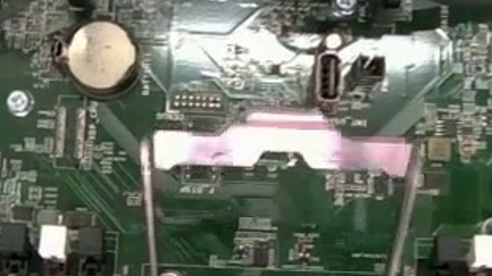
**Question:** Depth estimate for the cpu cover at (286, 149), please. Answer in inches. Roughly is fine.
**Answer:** ~7 in

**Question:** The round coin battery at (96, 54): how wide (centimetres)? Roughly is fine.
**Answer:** ~2 cm

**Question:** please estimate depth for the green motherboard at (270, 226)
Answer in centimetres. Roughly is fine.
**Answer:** ~18 cm

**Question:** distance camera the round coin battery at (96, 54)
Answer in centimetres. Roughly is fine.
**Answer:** ~18 cm

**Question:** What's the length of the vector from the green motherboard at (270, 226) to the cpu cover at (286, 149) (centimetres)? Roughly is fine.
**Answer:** ~2 cm

